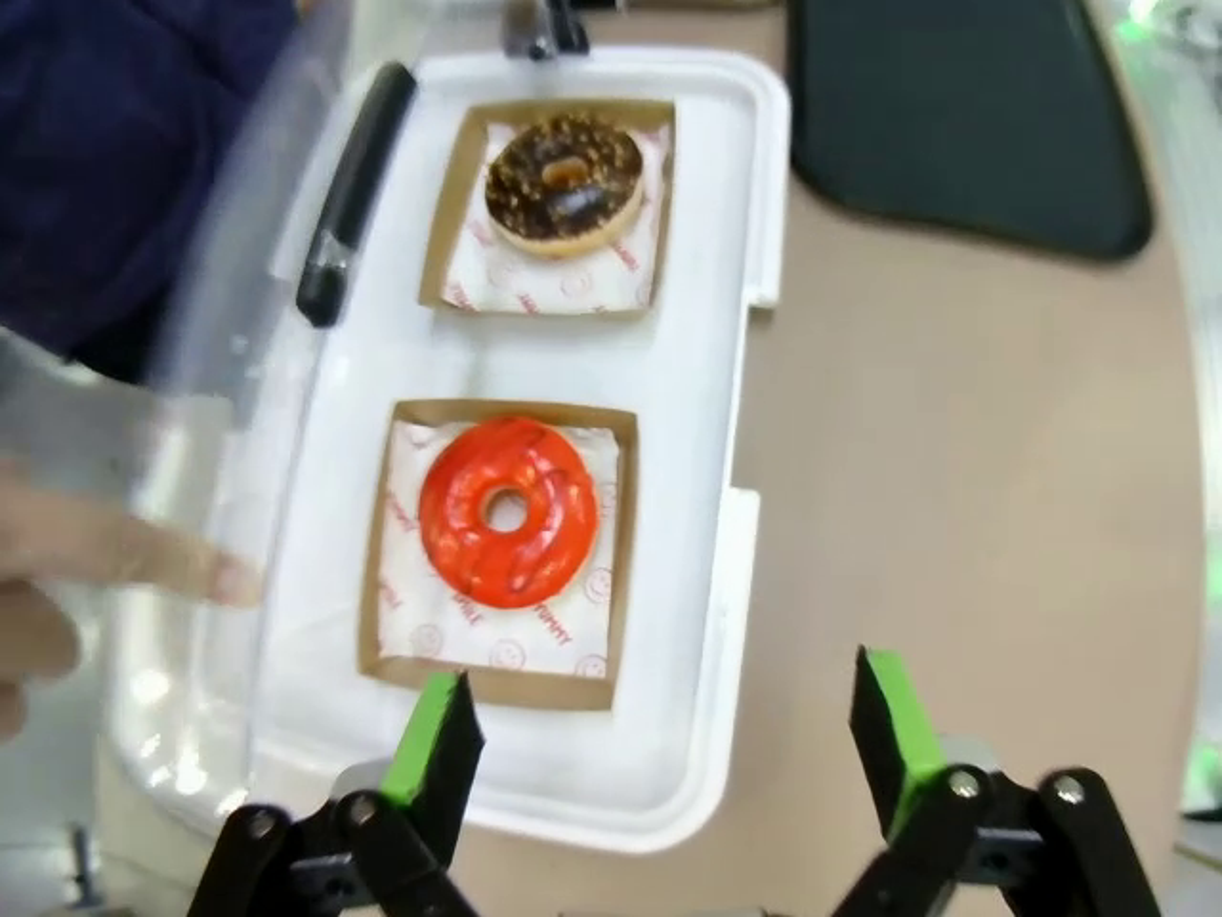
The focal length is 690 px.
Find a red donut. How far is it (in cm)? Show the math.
Pixel: (520, 568)
Edge pixels: (450, 585), (566, 440)
Span in the image = √((566 − 450)² + (585 − 440)²) = 186 px
True span ≈ 8.9 cm
Distance = focal length × true span / span in the image = 690 × 8.9 / 186 = 33.0 cm
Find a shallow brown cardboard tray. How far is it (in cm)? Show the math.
Pixel: (524, 688)
Edge pixels: (483, 702), (514, 402)
Span in the image = √((514 − 483)² + (702 − 402)²) = 302 px
True span ≈ 14.9 cm
Distance = focal length × true span / span in the image = 690 × 14.9 / 302 = 34.0 cm
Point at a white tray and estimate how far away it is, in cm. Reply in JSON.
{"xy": [631, 778], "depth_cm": 32.3}
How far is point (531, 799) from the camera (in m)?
0.311
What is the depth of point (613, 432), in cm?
34.5
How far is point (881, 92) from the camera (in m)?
0.393
